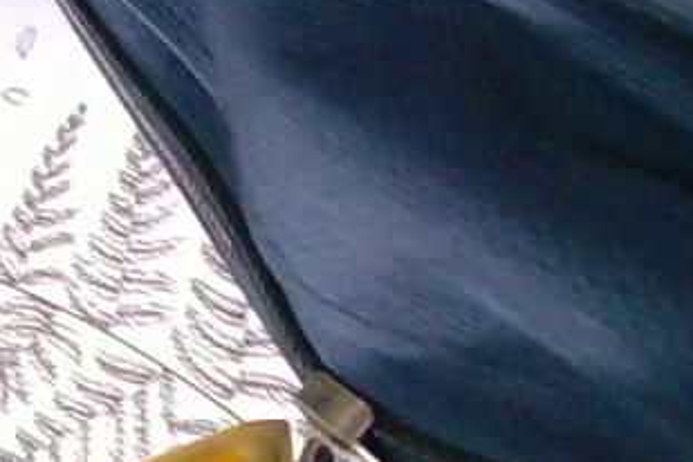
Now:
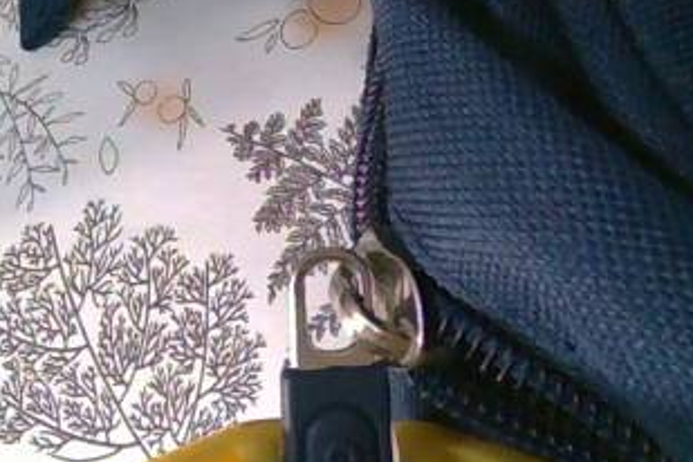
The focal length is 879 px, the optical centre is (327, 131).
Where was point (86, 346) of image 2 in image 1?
out of view
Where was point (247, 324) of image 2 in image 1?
out of view
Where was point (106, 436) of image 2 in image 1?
out of view
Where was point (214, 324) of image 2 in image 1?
out of view
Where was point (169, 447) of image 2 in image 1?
out of view
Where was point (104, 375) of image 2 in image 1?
out of view
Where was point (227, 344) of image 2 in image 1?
out of view
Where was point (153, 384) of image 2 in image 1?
out of view
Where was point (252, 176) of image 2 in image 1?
out of view
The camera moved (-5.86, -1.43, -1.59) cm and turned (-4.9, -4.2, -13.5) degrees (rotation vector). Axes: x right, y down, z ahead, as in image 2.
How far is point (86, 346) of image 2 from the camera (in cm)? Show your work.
Match in image 1: out of view, so can't triangulate
Depth by eye ≈ 17.8 cm
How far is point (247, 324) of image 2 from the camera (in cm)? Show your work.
Match in image 1: out of view, so can't triangulate
Depth by eye ≈ 16.9 cm
